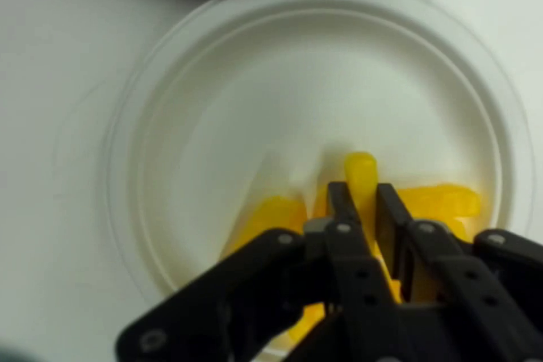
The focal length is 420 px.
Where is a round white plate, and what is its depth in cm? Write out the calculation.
Position in the image: (316, 68)
Edges: (107, 163), (511, 86)
Size in the image = √((511 − 107)² + (163 − 86)²) = 411 px
True size ≈ 17.7 cm
Depth = focal length × true size ÷ size in the image = 420 × 17.7 ÷ 411 = 18.1 cm
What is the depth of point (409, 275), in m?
0.129
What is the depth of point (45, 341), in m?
0.209
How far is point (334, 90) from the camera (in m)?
0.177
